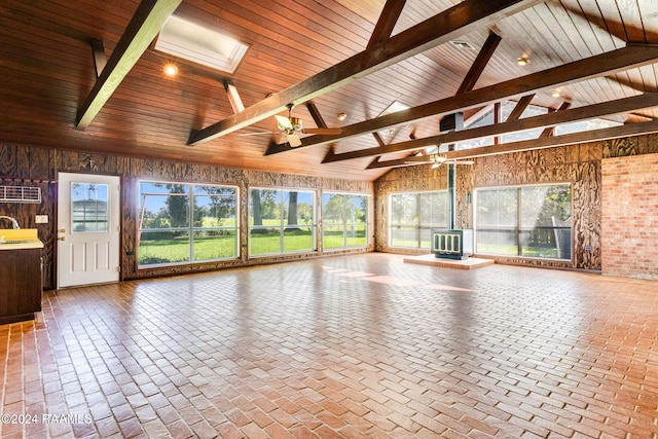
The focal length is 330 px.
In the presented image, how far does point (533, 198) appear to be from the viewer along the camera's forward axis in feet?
28.6

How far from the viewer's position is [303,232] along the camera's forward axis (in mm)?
10469

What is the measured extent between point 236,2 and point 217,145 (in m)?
3.57

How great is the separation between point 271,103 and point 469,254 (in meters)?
7.47

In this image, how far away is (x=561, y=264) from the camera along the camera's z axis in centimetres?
817

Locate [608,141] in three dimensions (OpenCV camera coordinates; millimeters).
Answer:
(6323, -1770, 7449)

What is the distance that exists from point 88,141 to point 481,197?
9678 mm

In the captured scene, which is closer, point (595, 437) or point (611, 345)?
point (595, 437)

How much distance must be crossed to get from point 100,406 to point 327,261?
299 inches

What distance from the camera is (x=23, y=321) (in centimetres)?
420

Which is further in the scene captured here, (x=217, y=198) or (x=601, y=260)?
(x=217, y=198)

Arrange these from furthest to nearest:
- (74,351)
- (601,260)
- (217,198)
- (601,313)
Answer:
(217,198) → (601,260) → (601,313) → (74,351)

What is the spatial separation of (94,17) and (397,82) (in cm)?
516

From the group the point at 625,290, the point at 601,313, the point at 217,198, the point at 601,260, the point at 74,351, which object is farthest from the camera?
the point at 217,198

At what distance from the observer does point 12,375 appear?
274cm

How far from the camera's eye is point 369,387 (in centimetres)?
258

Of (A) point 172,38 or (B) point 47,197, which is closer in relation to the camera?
(A) point 172,38

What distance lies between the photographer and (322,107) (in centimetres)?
688

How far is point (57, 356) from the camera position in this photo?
313 centimetres

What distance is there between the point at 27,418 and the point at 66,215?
17.0 ft

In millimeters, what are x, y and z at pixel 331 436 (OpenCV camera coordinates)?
(16, 1310, 1986)

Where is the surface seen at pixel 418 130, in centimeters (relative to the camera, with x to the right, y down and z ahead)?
(252, -251, 923)

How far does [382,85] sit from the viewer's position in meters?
6.79
